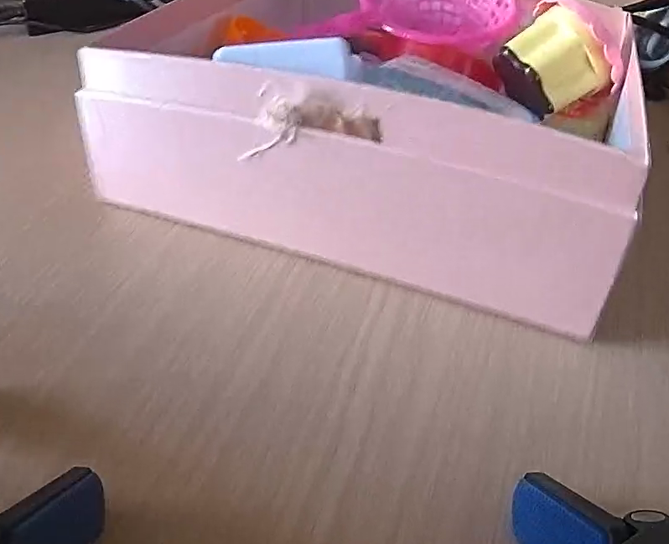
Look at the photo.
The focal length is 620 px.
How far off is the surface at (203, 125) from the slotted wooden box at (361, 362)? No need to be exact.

Not in frame.

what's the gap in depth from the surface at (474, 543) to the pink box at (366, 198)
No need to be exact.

Roughly 0.05 m.

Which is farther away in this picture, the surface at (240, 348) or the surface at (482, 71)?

The surface at (482, 71).

